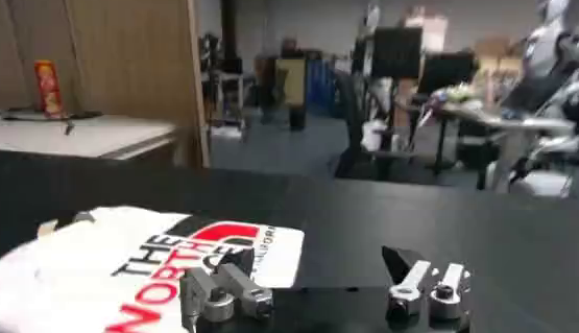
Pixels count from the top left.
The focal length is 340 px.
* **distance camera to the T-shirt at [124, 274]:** 32.3 cm
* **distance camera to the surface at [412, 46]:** 218.6 cm
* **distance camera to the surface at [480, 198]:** 56.9 cm
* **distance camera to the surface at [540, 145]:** 172.9 cm
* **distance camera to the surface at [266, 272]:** 35.5 cm
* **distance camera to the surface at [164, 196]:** 58.8 cm
